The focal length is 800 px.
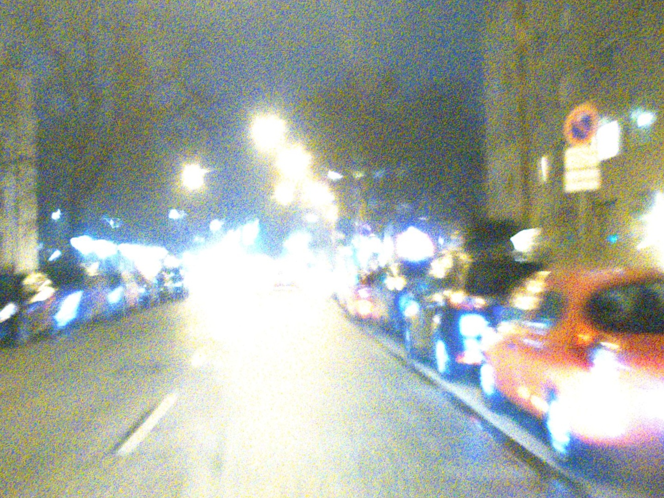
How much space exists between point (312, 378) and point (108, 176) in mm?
33175

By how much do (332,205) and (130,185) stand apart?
13.8 metres

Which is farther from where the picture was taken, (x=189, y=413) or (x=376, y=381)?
(x=376, y=381)

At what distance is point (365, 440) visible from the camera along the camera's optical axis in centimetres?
727

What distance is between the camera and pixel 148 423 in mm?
7755

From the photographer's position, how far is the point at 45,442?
6922 millimetres

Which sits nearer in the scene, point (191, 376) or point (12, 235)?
point (191, 376)

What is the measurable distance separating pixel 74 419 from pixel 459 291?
505cm

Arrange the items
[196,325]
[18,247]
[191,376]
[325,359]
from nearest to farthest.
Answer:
[191,376] → [325,359] → [196,325] → [18,247]

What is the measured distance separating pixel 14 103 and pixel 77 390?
18383 mm

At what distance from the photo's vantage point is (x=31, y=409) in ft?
27.8

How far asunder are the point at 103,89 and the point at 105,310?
62.5 feet

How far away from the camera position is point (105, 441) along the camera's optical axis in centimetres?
702

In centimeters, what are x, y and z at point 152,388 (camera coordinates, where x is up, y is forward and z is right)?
(-168, 1005, -226)

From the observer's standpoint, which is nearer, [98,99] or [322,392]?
[322,392]

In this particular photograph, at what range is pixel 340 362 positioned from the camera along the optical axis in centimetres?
1324

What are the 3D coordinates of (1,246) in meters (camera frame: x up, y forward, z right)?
(0.18, 52.88, -21.98)

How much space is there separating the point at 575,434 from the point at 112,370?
7.46 metres

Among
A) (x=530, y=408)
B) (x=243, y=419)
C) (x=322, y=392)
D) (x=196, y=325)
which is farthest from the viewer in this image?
(x=196, y=325)

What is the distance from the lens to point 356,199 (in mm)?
33440

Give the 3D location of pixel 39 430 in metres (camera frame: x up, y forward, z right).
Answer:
(-1.63, 7.51, -2.77)

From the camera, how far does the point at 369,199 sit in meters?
33.4

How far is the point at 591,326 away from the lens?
5.97m
